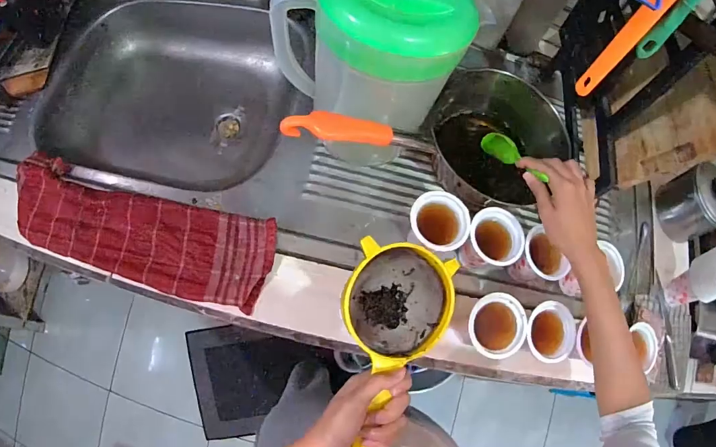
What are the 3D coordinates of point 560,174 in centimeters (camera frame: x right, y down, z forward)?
(22.6, -5.5, 42.1)

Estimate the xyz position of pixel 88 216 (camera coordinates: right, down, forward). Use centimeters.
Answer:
(-36.3, -1.1, 47.5)

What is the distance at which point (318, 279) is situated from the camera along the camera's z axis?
19.12 inches

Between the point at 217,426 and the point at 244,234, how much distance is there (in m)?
0.986

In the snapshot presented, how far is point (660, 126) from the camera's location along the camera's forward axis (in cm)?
38.5

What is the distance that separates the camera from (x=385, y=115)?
465 mm

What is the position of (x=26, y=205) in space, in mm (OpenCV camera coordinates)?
(-486, -29, 465)

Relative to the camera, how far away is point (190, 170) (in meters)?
0.624

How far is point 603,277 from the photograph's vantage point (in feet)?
1.244

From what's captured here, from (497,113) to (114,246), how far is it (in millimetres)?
566

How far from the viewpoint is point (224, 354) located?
48.23 inches

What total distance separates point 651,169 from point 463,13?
284 mm

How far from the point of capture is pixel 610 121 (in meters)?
0.441

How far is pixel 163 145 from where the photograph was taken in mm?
647

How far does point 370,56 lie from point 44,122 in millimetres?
588

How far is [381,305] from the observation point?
1.262 feet

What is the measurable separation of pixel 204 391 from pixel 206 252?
94.2 cm
